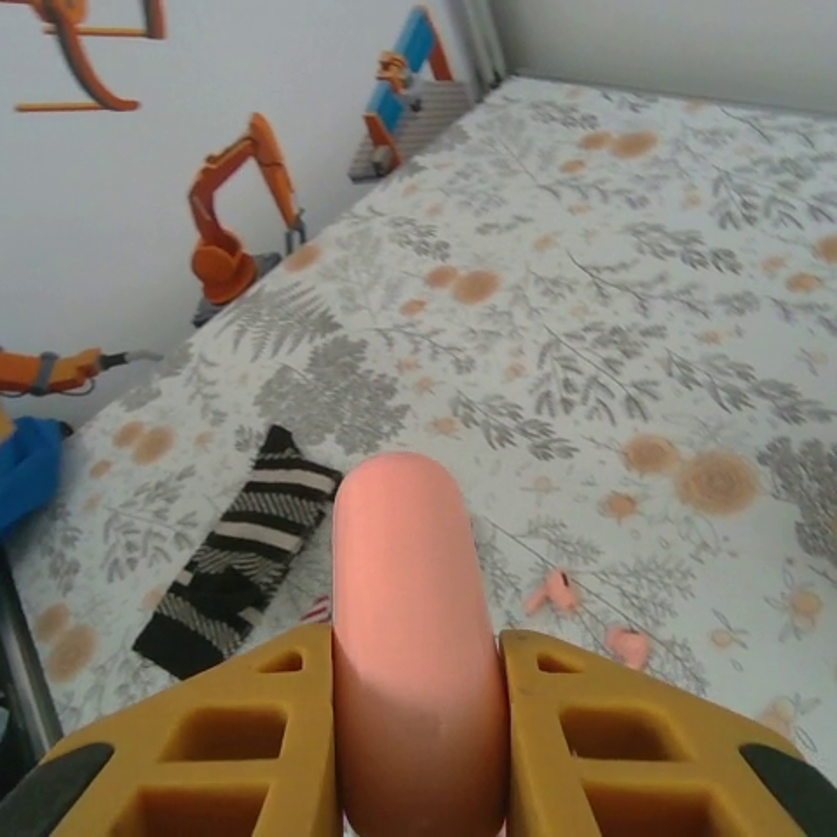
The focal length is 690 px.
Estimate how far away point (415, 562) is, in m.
0.089
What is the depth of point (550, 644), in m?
0.086
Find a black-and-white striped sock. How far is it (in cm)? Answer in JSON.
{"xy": [241, 550], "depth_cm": 46.1}
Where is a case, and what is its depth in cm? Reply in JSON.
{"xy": [408, 628], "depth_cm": 8.1}
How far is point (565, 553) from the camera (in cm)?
38.7
